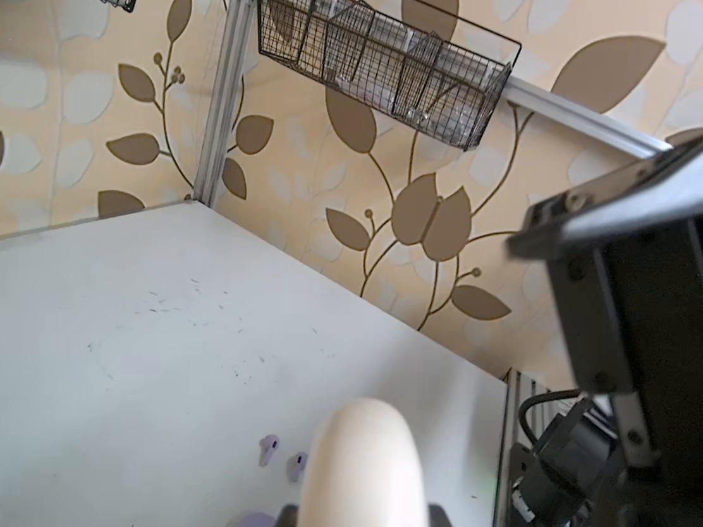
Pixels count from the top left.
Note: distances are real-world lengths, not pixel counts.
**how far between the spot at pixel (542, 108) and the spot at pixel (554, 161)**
8.1 centimetres.

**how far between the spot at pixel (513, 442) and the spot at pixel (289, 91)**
69.7 centimetres.

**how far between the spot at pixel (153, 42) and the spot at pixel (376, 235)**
47.5 centimetres.

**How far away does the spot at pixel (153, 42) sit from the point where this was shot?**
70.3 centimetres.

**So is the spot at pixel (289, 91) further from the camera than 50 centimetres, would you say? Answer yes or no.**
Yes.

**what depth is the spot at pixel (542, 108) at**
65.4 centimetres.

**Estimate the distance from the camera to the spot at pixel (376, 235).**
83.3 centimetres.

